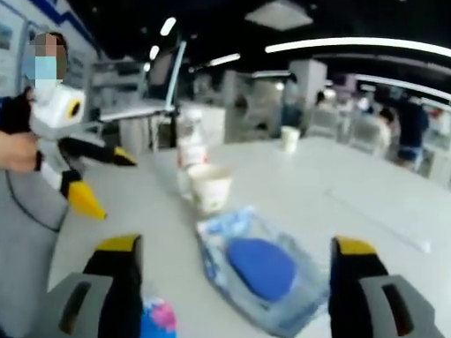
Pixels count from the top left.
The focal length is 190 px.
Question: How wide does the hand have to open to take the cup at (216, 191)? (in cm) Roughly is fine.
Answer: approx. 6 centimeters

Question: The cup at (216, 191) to the bottle at (192, 148), how far? (in cm) Roughly is fine.
Answer: approx. 9 centimeters

